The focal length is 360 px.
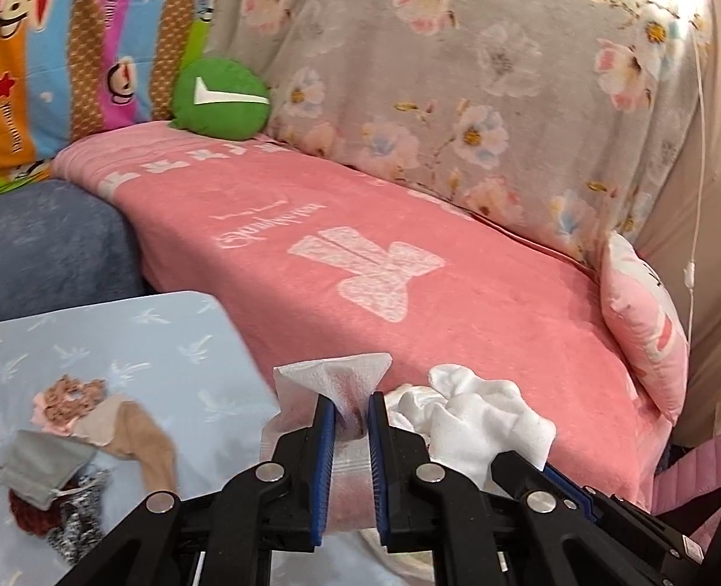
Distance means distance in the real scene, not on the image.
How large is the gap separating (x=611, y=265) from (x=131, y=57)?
4.536ft

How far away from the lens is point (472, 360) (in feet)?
1.55

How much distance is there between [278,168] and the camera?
894 mm

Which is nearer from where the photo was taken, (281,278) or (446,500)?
(446,500)

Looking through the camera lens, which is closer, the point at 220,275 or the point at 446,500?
the point at 446,500

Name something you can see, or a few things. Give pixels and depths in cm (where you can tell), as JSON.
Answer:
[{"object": "wad", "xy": [469, 415]}, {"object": "pink-stained white tissue", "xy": [332, 377], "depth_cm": 12.6}]

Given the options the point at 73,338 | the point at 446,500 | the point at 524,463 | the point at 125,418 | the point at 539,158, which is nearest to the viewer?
the point at 446,500

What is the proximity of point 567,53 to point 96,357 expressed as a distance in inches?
45.20

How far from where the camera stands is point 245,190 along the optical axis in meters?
0.73

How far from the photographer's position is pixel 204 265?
1.798 feet

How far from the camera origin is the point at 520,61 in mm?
732

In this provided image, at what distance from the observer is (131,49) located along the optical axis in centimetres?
69.8

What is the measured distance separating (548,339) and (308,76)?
1007mm

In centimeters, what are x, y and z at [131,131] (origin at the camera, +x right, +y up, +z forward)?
(-68.6, 49.9, 85.0)

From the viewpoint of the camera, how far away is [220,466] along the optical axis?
0.29 m

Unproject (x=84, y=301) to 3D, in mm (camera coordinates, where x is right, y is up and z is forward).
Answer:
(-572, -10, 589)

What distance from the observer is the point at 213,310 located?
471mm

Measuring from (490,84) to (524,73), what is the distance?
4.05 inches
